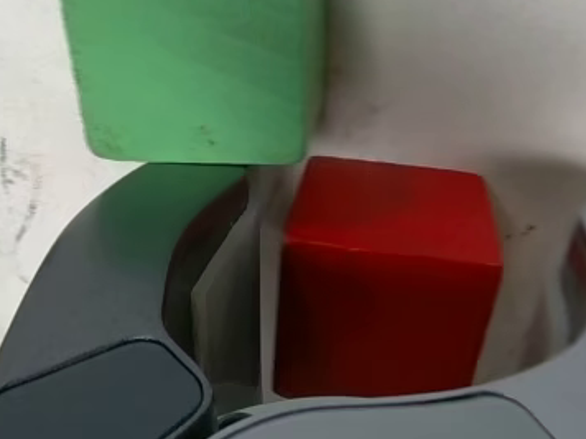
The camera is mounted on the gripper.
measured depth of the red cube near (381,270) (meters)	0.111
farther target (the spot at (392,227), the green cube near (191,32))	spot at (392,227)
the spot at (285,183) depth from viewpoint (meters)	0.147
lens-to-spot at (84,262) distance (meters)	0.086
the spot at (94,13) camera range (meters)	0.096
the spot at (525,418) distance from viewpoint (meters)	0.063
